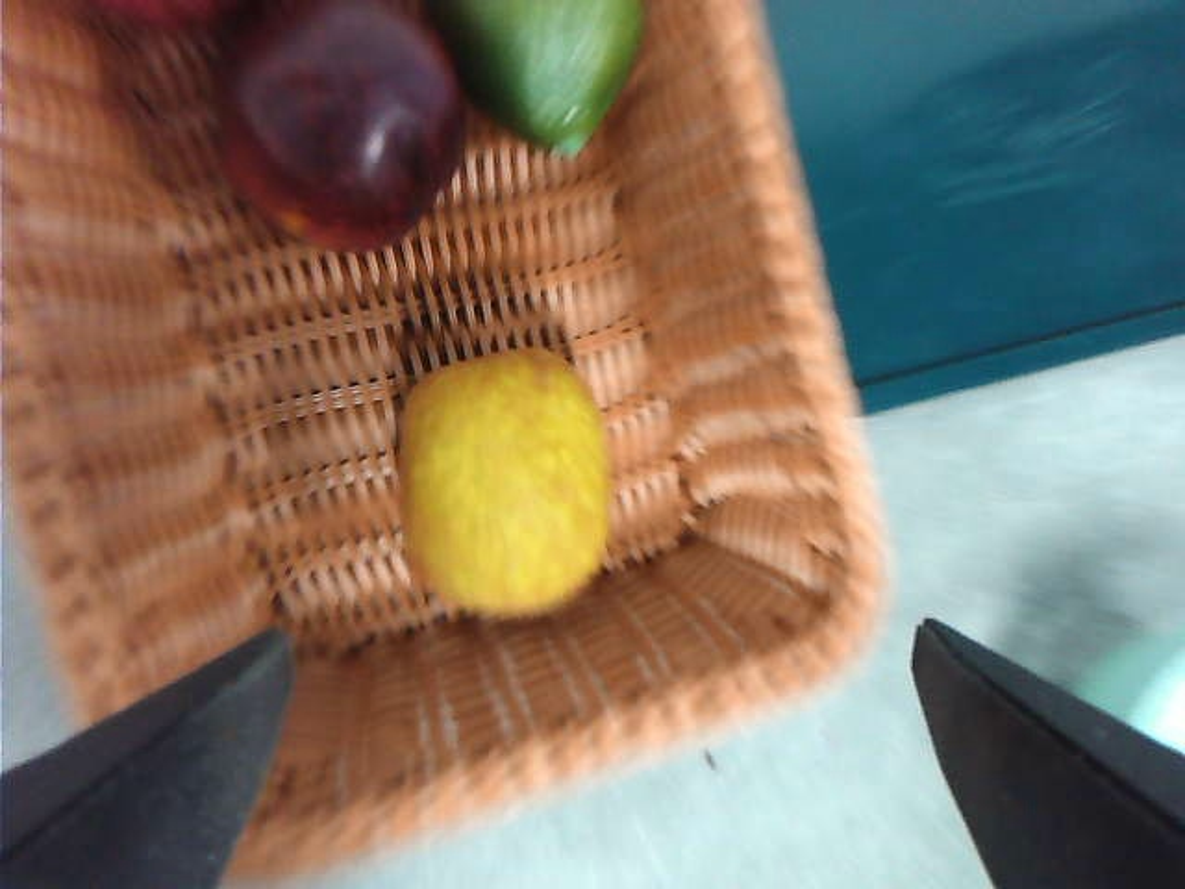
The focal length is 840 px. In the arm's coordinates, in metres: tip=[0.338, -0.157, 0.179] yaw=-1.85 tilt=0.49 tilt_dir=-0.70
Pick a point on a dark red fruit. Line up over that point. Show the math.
Dark red fruit: pixel (343, 110)
Going straight down, the gripper lands at: (531, 593)
Offset right in the image ≈ -0.047 m
Offset up in the image ≈ 0.117 m
Image right, in the arm's axes = (cos(yaw), sin(yaw)) = (cos(-1.85), sin(-1.85)) = (-0.276, -0.961)
Image up, in the arm's axes = (-sin(yaw), cos(yaw)) = (0.961, -0.276)
Move = offset right × image right + offset up × image up = -0.047 × (-0.276, -0.961) + 0.117 × (0.961, -0.276) = (0.125, 0.013) m
New position = tip + move = (0.338, -0.157) + (0.125, 0.013) = (0.463, -0.144) m
Length of the move = √(0.125² + 0.013²) = 0.126 m
Lined up before moving (within 0.02 m)? 0.126 ≥ 0.02, so no
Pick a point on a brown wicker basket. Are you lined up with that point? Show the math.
Brown wicker basket: pixel (212, 371)
Going straight down, the gripper lands at: (531, 593)
Offset right in the image ≈ -0.088 m
Offset up in the image ≈ 0.062 m
Image right, in the arm's axes = (cos(yaw), sin(yaw)) = (cos(-1.85), sin(-1.85)) = (-0.276, -0.961)
Image up, in the arm's axes = (-sin(yaw), cos(yaw)) = (0.961, -0.276)
Move = offset right × image right + offset up × image up = -0.088 × (-0.276, -0.961) + 0.062 × (0.961, -0.276) = (0.084, 0.067) m
New position = tip + move = (0.338, -0.157) + (0.084, 0.067) = (0.422, -0.090) m
Length of the move = √(0.084² + 0.067²) = 0.107 m
Lined up (within 0.02 m)? 0.107 ≥ 0.02, so no
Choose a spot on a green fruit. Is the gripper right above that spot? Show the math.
Green fruit: pixel (545, 63)
Going straight down, the gripper lands at: (531, 593)
Offset right in the image ≈ 0.002 m
Offset up in the image ≈ 0.139 m
Image right, in the arm's axes = (cos(yaw), sin(yaw)) = (cos(-1.85), sin(-1.85)) = (-0.276, -0.961)
Image up, in the arm's axes = (-sin(yaw), cos(yaw)) = (0.961, -0.276)
Move = offset right × image right + offset up × image up = 0.002 × (-0.276, -0.961) + 0.139 × (0.961, -0.276) = (0.133, -0.040) m
New position = tip + move = (0.338, -0.157) + (0.133, -0.040) = (0.471, -0.197) m
Length of the move = √(0.133² + (-0.040)²) = 0.139 m
Lined up (within 0.02 m)? 0.139 ≥ 0.02, so no
